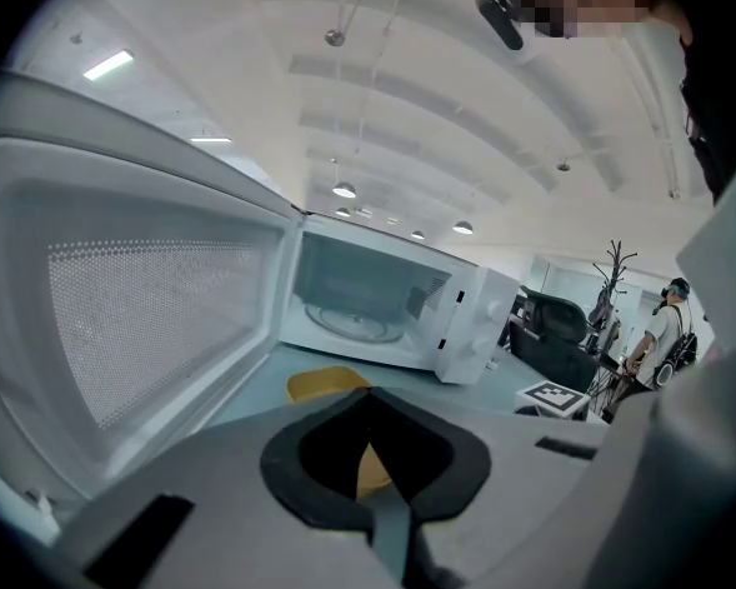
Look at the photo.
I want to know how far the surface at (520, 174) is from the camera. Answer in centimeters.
Around 301.3 cm
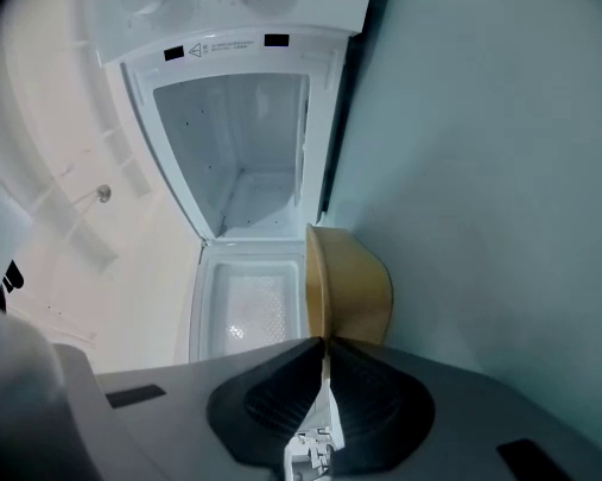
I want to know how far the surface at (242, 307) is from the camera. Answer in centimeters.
Around 31.8 cm
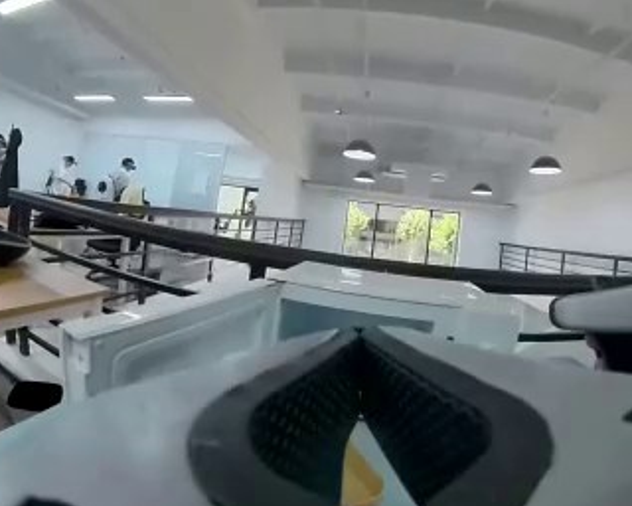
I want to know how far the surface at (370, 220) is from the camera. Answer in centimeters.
Around 601.4 cm
